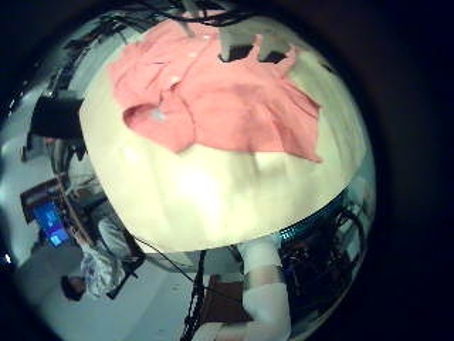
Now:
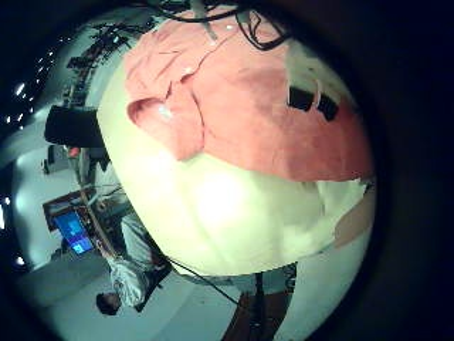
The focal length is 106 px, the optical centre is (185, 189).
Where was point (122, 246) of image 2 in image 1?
[97, 234]
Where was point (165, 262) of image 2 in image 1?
[137, 250]
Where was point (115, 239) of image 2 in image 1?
[90, 228]
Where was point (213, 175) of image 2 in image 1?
[161, 180]
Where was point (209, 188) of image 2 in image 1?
[159, 187]
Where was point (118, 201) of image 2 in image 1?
[92, 191]
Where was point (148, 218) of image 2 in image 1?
[120, 206]
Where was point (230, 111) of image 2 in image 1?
[172, 141]
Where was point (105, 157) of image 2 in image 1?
[83, 147]
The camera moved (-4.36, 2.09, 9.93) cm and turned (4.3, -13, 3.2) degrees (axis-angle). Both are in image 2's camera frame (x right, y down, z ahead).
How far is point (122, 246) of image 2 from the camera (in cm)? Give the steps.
In image 1: (97, 234)
Lens distortion: too large to triangulate
Depth ~ 91.6 cm
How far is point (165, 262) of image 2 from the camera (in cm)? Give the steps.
In image 1: (137, 250)
Lens distortion: too large to triangulate
Depth ~ 99.3 cm
